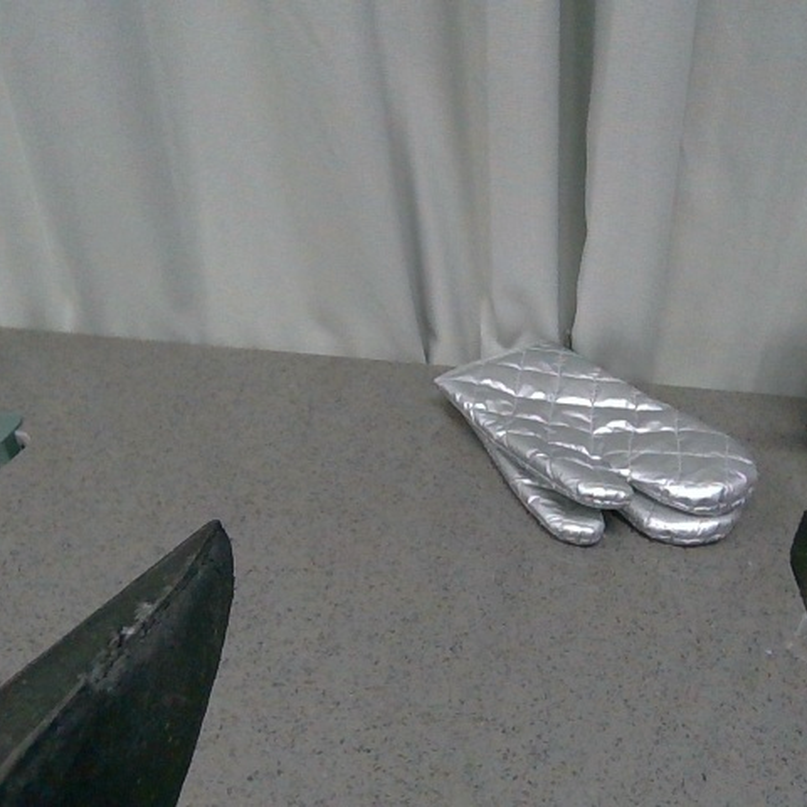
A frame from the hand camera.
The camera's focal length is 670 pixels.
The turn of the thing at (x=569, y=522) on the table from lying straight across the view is 54°.
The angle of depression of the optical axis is 32°.
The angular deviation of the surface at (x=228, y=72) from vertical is 1°.
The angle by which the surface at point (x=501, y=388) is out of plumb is 82°.
